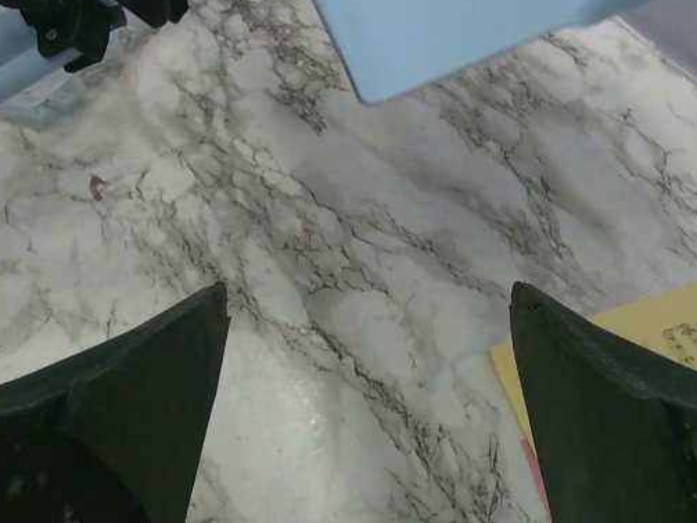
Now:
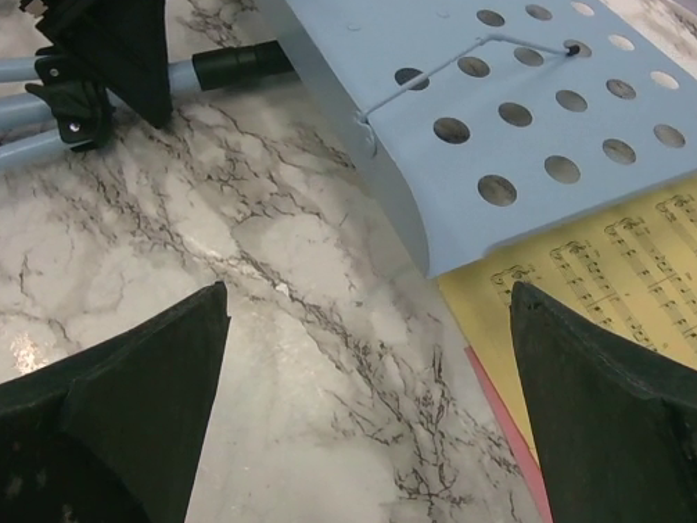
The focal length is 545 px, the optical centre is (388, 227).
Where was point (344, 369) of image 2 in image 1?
[403, 449]
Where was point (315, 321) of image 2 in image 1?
[377, 397]
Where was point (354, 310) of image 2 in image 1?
[415, 390]
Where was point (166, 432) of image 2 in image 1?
on the gripper
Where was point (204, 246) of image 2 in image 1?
[277, 312]
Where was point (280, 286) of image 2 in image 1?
[346, 359]
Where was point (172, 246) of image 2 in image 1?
[247, 309]
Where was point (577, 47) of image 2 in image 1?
moved
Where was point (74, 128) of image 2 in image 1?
moved
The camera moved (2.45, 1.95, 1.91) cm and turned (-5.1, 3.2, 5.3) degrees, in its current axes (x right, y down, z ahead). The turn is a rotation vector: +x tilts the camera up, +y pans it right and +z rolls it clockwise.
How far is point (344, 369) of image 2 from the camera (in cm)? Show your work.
In image 1: (403, 449)
Lens distortion: small
Without the rotation = (403, 449) rotated by (5.1, -3.2, -5.3) degrees = (390, 393)
Shift in x = 390 − 344 = 46 px
Pixels from centre = 390 − 388 = 2 px
Depth = (focal length × move right − pixels from centre × move ahead) / shift = (545 × 2.45 − 2 × 1.91) / 46 = (1335.25 − 3.82) / 46 = 1331.43 / 46 = 28.9 cm
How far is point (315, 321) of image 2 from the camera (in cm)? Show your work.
In image 1: (377, 397)
Lens distortion: small
Without the rotation = (377, 397) rotated by (5.1, -3.2, -5.3) degrees = (360, 347)
Shift in x = 360 − 315 = 45 px
Pixels from centre = 360 − 388 = -28 px
Depth = (focal length × move right − pixels from centre × move ahead) / shift = (545 × 2.45 − (-28) × 1.91) / 45 = (1335.25 − (-53.48)) / 45 = 1388.73 / 45 = 30.9 cm
